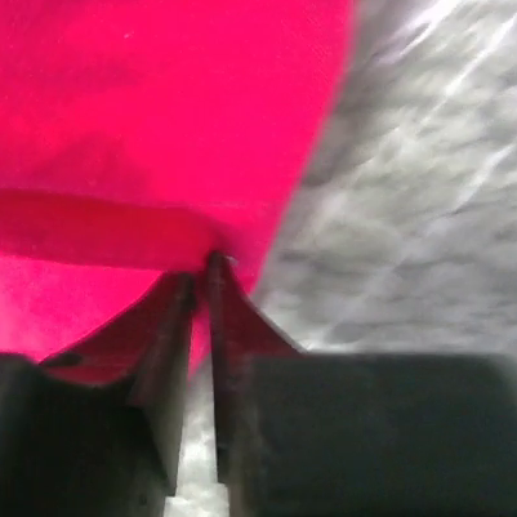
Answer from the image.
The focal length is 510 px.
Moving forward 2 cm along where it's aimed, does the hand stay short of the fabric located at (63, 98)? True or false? True
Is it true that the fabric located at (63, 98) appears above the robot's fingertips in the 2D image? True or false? True
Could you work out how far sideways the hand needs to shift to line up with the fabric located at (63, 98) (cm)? left: 4.3
